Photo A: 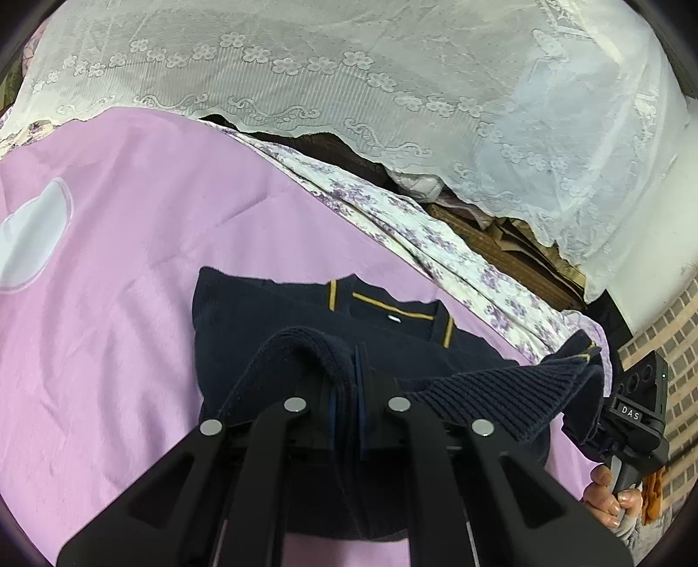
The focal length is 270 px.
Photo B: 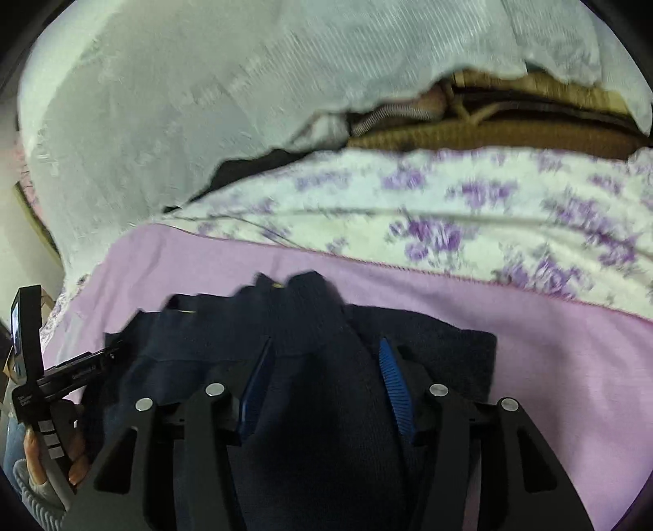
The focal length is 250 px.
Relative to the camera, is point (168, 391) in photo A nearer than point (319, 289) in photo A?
yes
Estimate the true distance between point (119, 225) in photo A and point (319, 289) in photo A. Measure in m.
Just about 0.209 meters.
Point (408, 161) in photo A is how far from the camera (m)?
Roughly 0.462 meters from the viewpoint.
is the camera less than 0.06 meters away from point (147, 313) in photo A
no
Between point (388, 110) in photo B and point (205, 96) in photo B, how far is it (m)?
Around 0.325 meters.
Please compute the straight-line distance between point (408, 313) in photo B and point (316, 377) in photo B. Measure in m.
I get 0.064 meters.
